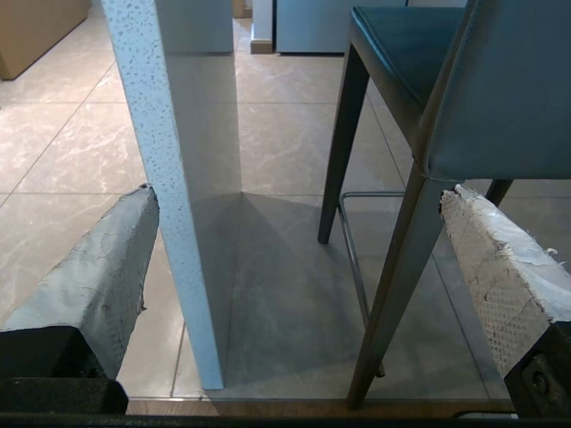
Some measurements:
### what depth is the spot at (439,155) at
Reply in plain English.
Seen from the camera, the spot at (439,155) lies at a depth of 35.8cm.

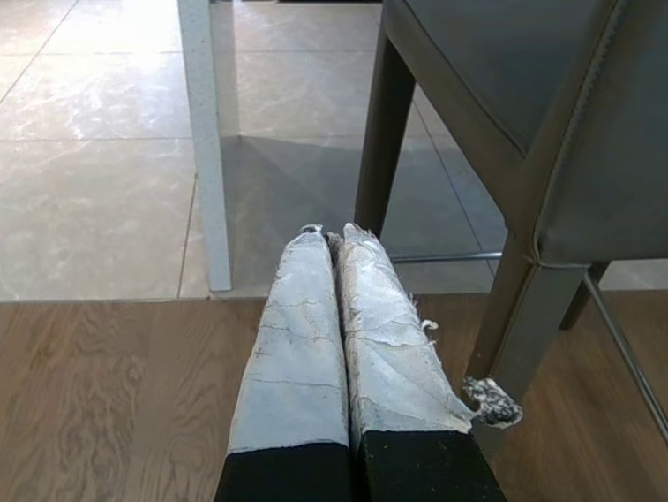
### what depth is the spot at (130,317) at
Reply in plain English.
Seen from the camera, the spot at (130,317) lies at a depth of 98.9cm.

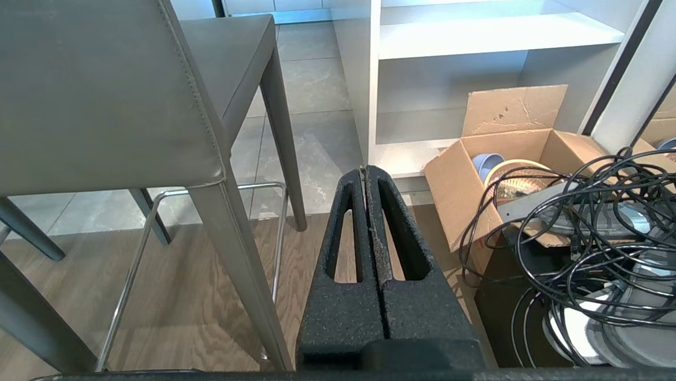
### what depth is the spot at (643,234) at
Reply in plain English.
Seen from the camera, the spot at (643,234) lies at a depth of 51.0cm.

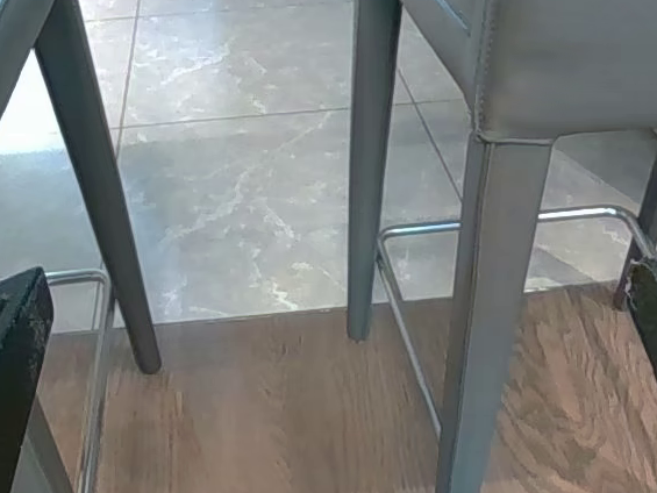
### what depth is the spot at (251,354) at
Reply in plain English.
Seen from the camera, the spot at (251,354) lies at a depth of 102.1cm.

